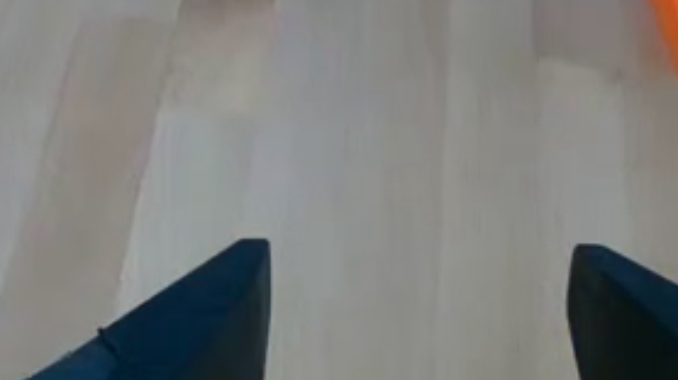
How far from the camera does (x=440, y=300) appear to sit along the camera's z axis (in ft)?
1.19

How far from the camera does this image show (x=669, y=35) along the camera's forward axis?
0.43 meters

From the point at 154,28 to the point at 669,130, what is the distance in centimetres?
27.2

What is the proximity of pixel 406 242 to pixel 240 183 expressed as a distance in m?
0.08

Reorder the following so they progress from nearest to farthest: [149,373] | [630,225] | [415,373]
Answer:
[149,373]
[415,373]
[630,225]

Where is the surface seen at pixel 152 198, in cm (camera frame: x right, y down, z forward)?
(-8.5, 0.3, 36.5)

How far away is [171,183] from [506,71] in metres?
0.18

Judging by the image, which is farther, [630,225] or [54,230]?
[630,225]

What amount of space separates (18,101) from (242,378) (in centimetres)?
32.5

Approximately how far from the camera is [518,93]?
0.41 m

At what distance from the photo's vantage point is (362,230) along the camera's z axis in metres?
0.37

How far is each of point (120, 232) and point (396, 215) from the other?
126 mm

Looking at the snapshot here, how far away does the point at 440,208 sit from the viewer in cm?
37.8

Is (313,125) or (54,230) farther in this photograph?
(313,125)

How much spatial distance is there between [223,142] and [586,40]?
0.673ft

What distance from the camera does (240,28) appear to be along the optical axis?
406 mm

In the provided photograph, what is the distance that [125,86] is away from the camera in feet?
1.26

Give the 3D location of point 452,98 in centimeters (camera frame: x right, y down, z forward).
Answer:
(5.8, -4.7, 40.3)

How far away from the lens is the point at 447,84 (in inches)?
15.97

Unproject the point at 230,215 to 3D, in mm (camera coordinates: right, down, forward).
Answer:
(-50, 11, 366)

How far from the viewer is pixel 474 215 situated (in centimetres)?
37.9

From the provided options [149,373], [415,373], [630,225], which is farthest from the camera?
[630,225]

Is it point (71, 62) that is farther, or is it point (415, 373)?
point (71, 62)
